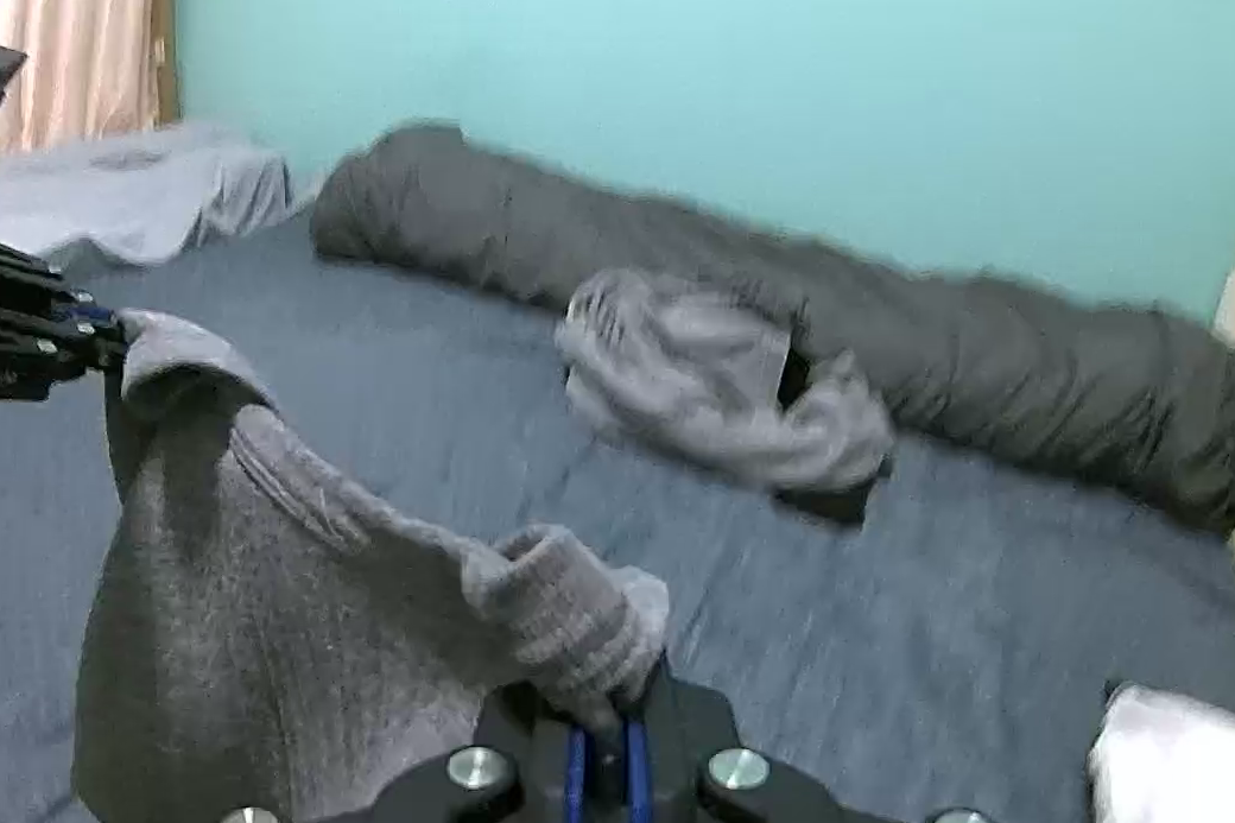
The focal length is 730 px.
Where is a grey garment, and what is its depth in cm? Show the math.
Pixel: (677, 366)
Edge pixels: (560, 324), (892, 441)
Apparent size = √((892 − 560)² + (441 − 324)²) = 352 px
Actual size ≈ 46.4 cm
Distance = focal length × actual size ÷ apparent size = 730 × 46.4 ÷ 352 = 96.2 cm
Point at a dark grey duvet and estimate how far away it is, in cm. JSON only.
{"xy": [1126, 398], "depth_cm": 83.5}
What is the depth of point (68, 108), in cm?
143.7
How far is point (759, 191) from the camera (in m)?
1.260
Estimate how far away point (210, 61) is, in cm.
166.4
